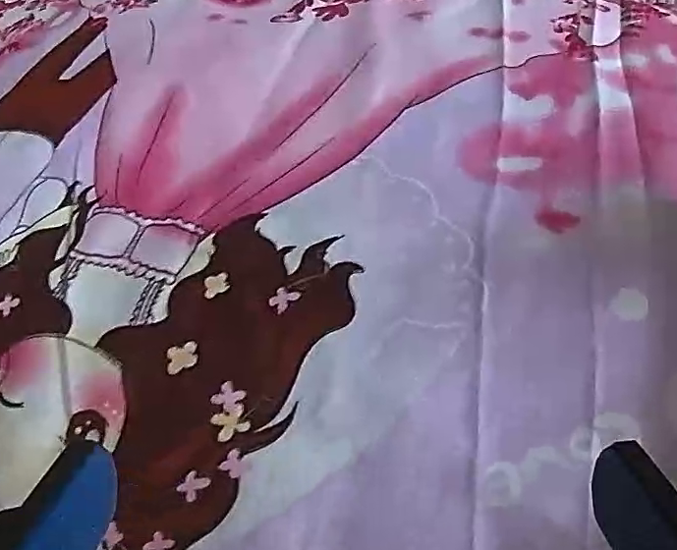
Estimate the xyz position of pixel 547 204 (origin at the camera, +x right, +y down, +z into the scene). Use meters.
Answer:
(0.084, -0.028, 0.232)

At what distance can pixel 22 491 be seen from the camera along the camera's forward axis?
196mm

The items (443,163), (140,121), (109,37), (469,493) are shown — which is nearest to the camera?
(469,493)

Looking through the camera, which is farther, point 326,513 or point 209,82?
point 209,82

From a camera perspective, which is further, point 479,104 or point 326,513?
point 479,104

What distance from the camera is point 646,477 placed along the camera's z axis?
0.302 feet

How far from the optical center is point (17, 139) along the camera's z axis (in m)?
0.288

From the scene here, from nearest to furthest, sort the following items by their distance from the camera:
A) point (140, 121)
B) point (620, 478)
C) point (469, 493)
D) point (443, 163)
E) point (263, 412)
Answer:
1. point (620, 478)
2. point (469, 493)
3. point (263, 412)
4. point (443, 163)
5. point (140, 121)

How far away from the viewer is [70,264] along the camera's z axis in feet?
0.811

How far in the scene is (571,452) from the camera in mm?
179

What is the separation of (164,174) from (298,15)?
131mm

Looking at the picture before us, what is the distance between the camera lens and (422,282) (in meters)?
0.221

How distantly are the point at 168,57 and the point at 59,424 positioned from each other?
0.679 ft

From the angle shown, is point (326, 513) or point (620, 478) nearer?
point (620, 478)

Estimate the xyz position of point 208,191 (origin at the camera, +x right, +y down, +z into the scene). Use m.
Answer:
(-0.057, -0.037, 0.259)

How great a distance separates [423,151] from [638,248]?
0.325ft

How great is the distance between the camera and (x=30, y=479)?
19.9 cm

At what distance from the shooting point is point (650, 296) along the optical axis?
0.668ft

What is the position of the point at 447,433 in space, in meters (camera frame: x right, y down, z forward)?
(0.035, 0.051, 0.189)

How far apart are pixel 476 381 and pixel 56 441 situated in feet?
0.513

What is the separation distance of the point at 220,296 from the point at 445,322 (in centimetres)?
8.6

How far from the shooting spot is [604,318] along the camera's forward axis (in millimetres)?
201

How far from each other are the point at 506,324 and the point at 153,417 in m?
0.130
